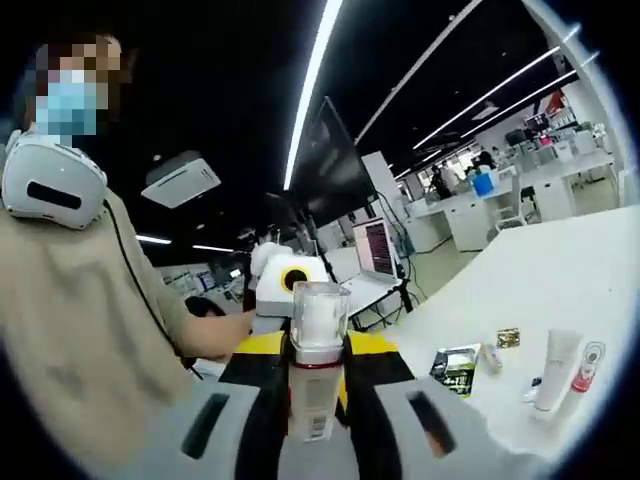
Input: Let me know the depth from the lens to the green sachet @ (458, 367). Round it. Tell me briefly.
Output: 0.3 metres.
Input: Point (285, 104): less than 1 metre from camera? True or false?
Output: false
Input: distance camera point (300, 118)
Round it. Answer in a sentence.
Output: It's about 2.2 metres away.
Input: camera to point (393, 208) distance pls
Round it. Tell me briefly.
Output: Looks like 4.1 metres.
